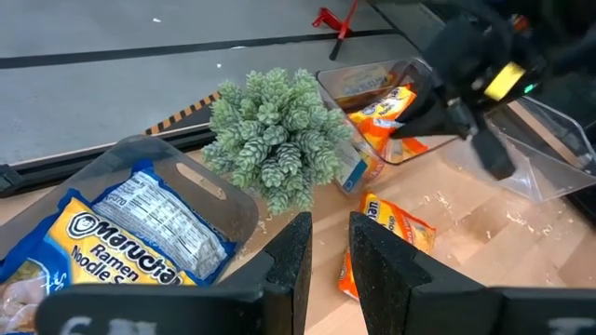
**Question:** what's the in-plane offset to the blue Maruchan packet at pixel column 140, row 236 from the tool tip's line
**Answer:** Left 14.1 cm / down 7.9 cm.

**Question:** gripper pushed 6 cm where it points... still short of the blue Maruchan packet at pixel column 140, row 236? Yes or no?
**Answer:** Yes.

